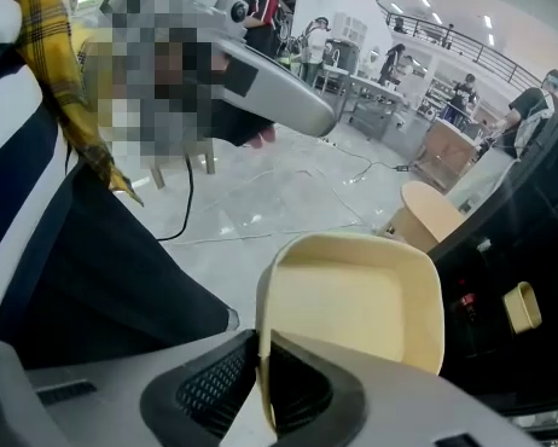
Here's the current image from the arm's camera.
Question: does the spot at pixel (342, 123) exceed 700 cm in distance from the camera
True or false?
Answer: false

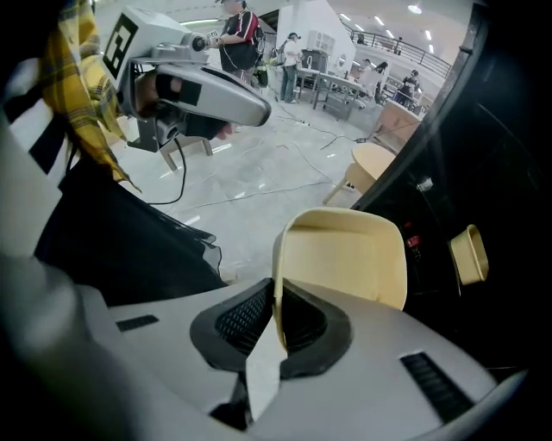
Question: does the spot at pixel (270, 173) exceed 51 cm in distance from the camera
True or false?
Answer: true

